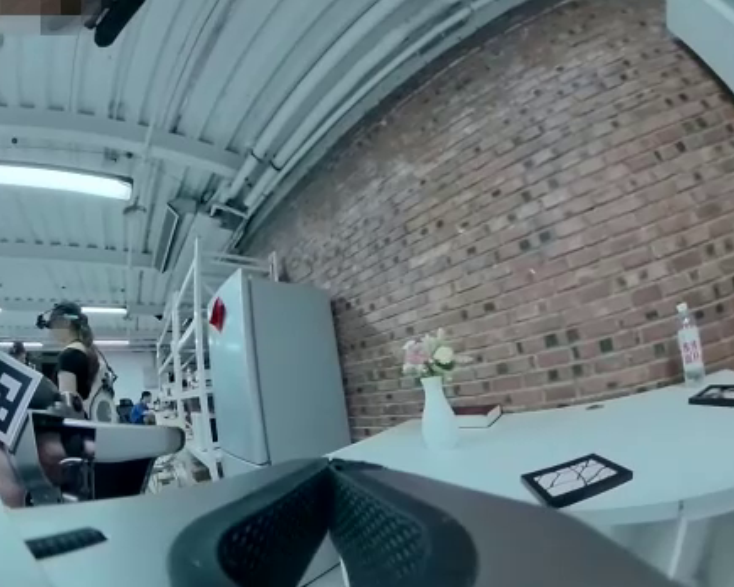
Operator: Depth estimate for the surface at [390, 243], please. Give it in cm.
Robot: 131.6 cm
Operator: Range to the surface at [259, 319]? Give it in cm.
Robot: 105.7 cm
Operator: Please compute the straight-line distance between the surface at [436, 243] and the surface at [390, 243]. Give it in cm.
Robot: 25.1 cm
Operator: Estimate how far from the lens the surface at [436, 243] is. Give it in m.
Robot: 1.154 m
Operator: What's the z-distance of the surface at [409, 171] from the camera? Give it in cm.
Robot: 129.0 cm
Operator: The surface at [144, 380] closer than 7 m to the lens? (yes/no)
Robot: yes
